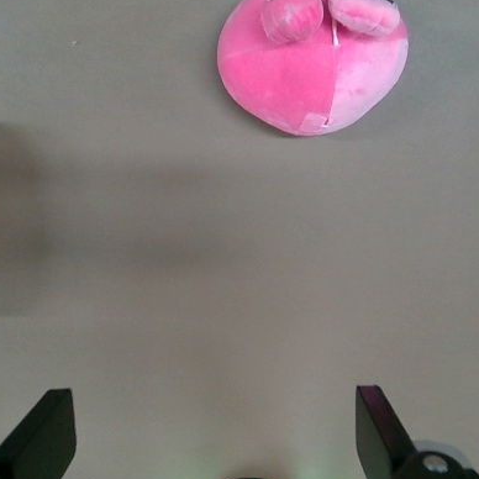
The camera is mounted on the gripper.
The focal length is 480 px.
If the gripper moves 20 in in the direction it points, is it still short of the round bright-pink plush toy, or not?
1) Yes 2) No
2
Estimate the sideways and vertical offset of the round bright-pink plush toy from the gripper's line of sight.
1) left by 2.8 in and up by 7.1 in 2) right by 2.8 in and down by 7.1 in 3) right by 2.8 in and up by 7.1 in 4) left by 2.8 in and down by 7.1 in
3
